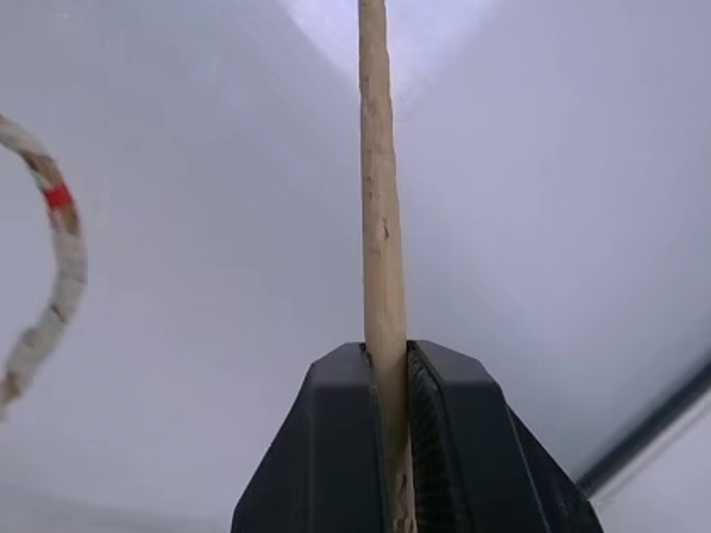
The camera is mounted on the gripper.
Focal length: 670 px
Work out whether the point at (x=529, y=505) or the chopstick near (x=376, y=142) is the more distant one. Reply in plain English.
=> The more distant is the chopstick near (x=376, y=142).
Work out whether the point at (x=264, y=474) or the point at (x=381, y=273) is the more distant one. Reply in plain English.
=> The more distant is the point at (x=381, y=273).
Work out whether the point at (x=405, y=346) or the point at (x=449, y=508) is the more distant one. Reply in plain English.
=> The more distant is the point at (x=405, y=346).
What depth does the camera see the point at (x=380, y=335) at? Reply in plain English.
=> 9.6 cm.
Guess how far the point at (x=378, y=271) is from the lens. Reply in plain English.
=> It's 10.0 cm away.
